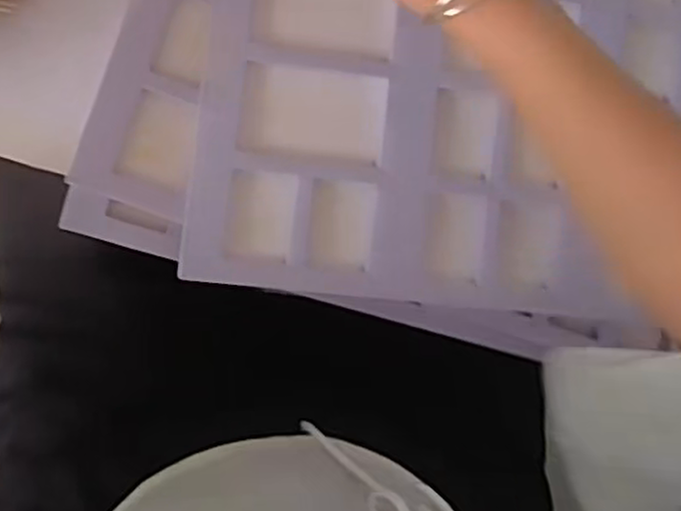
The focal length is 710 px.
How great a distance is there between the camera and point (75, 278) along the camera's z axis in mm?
487

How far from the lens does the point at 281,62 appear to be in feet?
1.374

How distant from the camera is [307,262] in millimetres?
437

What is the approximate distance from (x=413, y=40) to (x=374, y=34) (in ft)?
0.079

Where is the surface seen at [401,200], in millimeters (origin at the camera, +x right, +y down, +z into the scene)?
(34, -36, 451)

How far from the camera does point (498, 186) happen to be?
18.47 inches

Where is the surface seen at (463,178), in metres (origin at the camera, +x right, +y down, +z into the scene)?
(0.073, -0.051, 0.467)

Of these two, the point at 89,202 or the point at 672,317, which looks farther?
the point at 89,202

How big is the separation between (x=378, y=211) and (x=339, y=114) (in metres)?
0.064

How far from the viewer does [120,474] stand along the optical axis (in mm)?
473

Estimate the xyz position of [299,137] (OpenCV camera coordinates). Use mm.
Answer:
(-27, -73, 429)

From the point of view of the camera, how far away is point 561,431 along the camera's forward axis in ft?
1.390

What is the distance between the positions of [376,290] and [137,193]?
0.158 metres

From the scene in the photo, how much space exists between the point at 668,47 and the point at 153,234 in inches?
14.38

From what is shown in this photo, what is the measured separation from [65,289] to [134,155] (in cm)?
13.7

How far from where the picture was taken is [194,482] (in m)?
0.421

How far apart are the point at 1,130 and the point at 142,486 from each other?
0.230 m

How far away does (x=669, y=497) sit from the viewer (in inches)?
14.71

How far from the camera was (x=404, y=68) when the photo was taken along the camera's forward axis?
0.440 m

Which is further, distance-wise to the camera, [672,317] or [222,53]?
[222,53]
